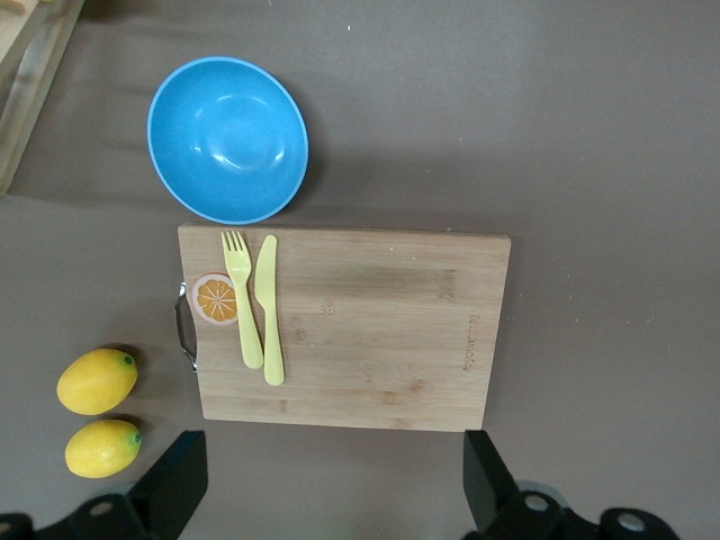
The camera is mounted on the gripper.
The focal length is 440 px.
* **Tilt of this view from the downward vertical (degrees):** 21 deg
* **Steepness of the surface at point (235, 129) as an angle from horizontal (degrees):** 9 deg
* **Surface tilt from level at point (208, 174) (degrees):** 39 deg
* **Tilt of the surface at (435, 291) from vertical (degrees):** 90 deg
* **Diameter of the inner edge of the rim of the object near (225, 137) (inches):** 4.9 inches
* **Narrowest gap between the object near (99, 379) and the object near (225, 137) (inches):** 7.8 inches
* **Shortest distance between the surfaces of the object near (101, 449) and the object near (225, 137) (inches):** 11.4 inches
